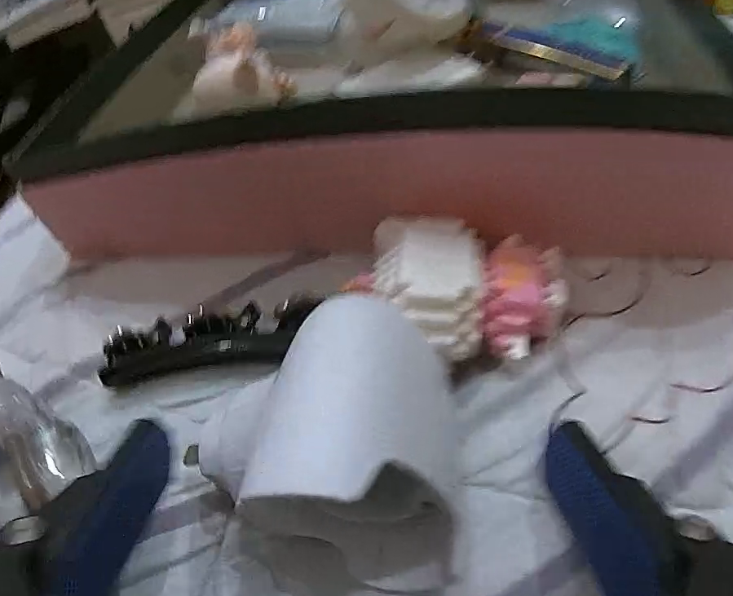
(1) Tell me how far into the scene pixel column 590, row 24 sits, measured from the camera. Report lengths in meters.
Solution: Roughly 0.222 m
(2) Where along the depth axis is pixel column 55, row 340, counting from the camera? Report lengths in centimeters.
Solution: Roughly 17.4 cm
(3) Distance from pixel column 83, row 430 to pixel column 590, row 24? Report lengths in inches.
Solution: Roughly 11.7 in
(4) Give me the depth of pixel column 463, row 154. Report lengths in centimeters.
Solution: Roughly 12.7 cm
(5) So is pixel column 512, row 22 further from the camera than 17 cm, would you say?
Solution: Yes
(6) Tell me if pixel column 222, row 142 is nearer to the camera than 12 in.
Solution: Yes
